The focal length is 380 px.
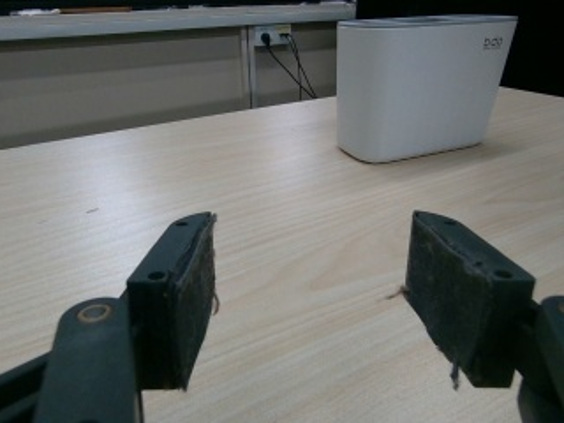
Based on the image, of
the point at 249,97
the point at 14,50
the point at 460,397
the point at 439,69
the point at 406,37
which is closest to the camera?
the point at 460,397

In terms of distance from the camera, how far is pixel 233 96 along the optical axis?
66.88 inches

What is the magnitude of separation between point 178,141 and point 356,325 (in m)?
0.301

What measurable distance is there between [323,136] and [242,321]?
0.887ft

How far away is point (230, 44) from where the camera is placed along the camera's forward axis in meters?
1.587

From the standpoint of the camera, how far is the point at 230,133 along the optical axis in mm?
428

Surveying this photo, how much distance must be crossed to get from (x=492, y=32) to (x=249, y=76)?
4.838 feet

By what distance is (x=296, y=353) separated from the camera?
0.163m

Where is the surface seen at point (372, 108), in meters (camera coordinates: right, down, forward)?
(0.074, -0.084, 0.312)

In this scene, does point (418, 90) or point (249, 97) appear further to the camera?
point (249, 97)

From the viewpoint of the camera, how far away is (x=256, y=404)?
143mm

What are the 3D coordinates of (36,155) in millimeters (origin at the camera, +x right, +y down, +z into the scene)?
(-246, -56, 381)

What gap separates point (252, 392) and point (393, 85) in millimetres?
249

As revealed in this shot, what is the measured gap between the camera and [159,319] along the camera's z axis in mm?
69

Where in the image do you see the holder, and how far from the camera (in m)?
(422, 83), 0.310 m

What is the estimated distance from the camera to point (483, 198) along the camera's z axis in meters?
0.281

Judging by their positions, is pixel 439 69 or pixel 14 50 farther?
pixel 14 50

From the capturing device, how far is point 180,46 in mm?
1491
